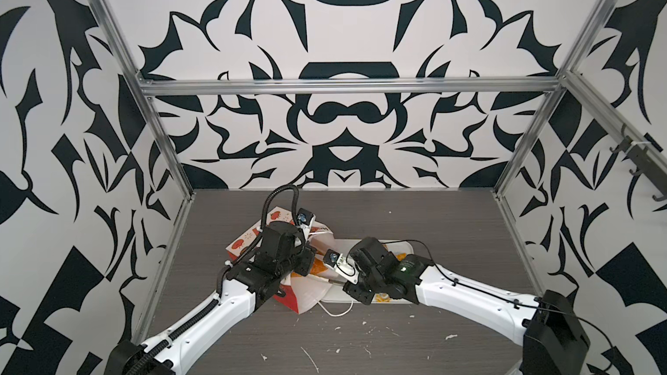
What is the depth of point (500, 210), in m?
1.211
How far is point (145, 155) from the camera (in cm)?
102.7
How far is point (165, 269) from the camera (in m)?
1.077
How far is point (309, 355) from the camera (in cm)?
85.5
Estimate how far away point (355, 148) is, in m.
1.147
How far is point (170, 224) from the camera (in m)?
1.174
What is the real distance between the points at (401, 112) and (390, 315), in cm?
62.6
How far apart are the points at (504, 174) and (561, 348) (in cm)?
89.8
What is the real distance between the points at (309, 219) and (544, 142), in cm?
83.3
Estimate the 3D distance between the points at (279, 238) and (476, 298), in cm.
34.9
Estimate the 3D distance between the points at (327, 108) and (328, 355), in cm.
72.0
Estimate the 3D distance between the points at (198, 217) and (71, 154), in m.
0.489
